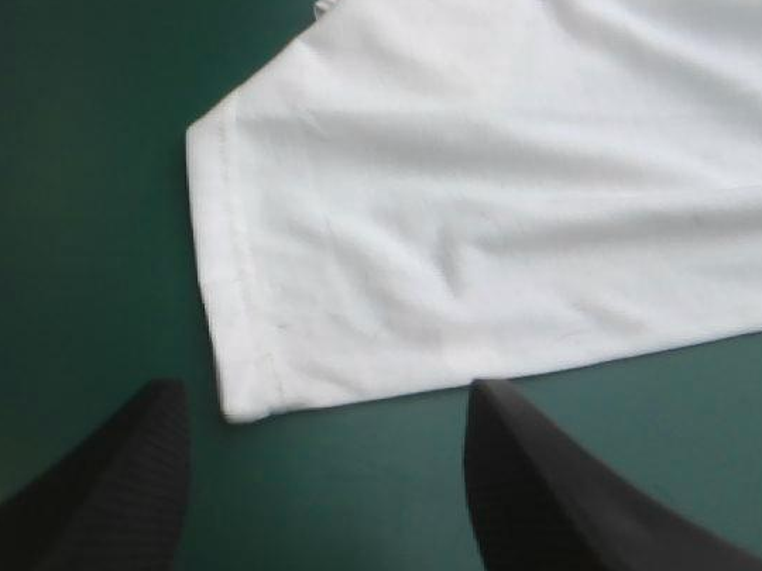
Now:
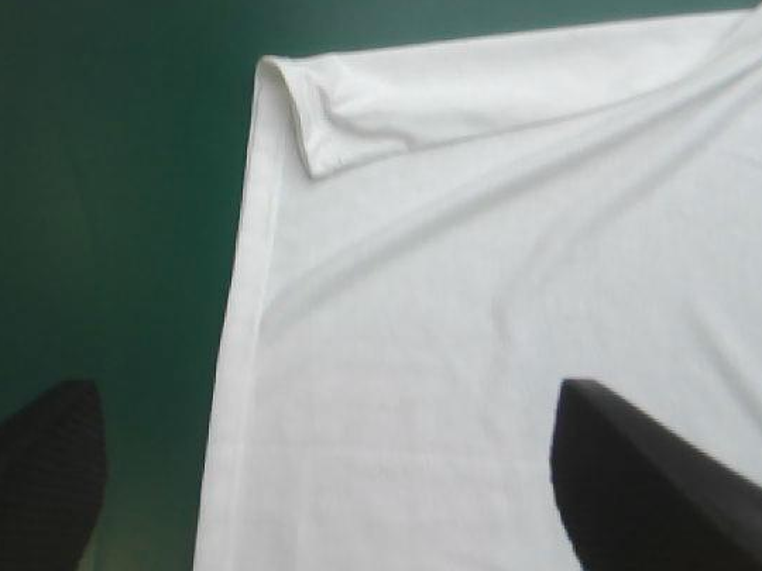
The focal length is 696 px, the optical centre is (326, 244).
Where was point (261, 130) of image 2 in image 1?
out of view
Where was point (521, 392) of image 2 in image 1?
[555, 190]
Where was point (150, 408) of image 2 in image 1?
[45, 115]
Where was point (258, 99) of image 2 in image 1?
out of view
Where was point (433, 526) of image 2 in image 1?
[408, 327]
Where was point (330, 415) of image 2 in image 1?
[292, 169]
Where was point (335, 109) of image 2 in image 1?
out of view
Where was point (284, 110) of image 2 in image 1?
out of view
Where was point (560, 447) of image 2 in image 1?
on the gripper
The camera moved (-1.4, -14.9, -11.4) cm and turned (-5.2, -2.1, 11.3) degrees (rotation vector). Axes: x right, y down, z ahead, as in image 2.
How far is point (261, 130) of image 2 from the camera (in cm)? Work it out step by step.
Same point in image 1: out of view, so can't triangulate
Estimated depth ≈ 45.9 cm
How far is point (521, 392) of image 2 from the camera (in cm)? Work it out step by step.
Same point in image 1: (555, 190)
Lens distortion: small
Without the rotation = (555, 190) rotated by (5.2, 2.1, -11.3) degrees = (565, 77)
Parallax in y = 77 - 392 = -315 px
Pixels from centre = 77 - 244 = -167 px
Depth = (focal length * move down - pixels from centre * move ahead) / parallax = (696 * (-14.9) - (-167) * (-11.4)) / (-315) = (-10370.4 - 1903.8) / (-315) = -12274.2 / (-315) = 39.0 cm
